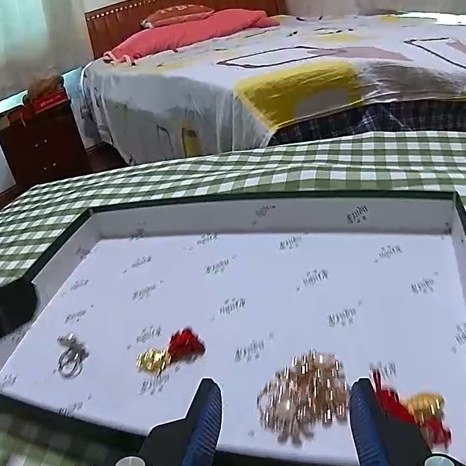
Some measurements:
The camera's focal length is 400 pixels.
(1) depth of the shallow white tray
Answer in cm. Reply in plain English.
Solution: In camera coordinates, the shallow white tray has a depth of 31.4 centimeters.
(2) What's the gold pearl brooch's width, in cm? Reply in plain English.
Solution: The gold pearl brooch is approximately 4.9 centimeters in width.
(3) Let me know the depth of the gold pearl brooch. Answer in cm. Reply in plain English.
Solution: From the viewpoint of this photo, the gold pearl brooch is 19.5 centimeters away.
